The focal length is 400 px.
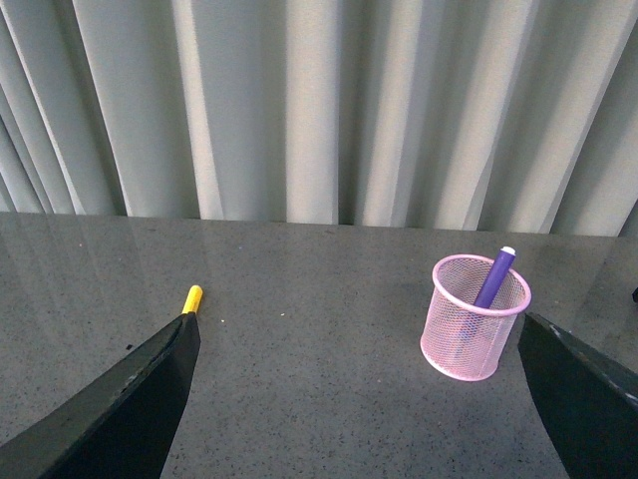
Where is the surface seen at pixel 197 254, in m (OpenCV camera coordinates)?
(-0.175, 0.014, 0.575)

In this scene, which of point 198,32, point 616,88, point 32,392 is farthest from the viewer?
point 616,88

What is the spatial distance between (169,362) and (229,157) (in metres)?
0.56

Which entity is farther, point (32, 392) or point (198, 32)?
point (198, 32)

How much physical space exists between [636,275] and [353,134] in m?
0.47

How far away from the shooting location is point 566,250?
63.0 centimetres

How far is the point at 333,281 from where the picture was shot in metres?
0.53

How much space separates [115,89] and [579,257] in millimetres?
725

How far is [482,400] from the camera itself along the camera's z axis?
1.232 ft

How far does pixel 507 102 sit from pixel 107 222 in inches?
25.11

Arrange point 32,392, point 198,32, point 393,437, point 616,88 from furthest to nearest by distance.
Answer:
1. point 616,88
2. point 198,32
3. point 32,392
4. point 393,437

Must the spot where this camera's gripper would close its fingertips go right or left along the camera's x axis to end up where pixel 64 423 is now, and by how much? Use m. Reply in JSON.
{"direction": "left", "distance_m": 0.049}

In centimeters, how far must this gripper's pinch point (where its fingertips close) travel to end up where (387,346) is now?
34.7

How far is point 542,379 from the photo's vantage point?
9.0cm

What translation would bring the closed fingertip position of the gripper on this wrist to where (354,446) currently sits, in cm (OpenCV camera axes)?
(2.1, 14.7, 23.0)

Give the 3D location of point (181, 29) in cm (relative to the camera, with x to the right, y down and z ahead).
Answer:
(-17.5, -27.6, 50.5)

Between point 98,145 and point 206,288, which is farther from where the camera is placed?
point 98,145

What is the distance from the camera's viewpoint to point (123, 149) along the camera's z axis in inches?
23.17

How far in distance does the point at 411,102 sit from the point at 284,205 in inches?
10.44

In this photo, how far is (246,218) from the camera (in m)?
0.68

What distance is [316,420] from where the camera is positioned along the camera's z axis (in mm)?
352

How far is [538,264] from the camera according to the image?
0.59 meters

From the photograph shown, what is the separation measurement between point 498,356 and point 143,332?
37.6cm

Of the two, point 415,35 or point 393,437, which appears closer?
point 393,437

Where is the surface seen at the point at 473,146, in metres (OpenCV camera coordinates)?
(0.230, -0.148, 0.591)

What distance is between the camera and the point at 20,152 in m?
0.60

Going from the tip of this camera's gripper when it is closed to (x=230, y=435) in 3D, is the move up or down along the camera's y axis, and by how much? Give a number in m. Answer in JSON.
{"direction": "down", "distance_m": 0.140}
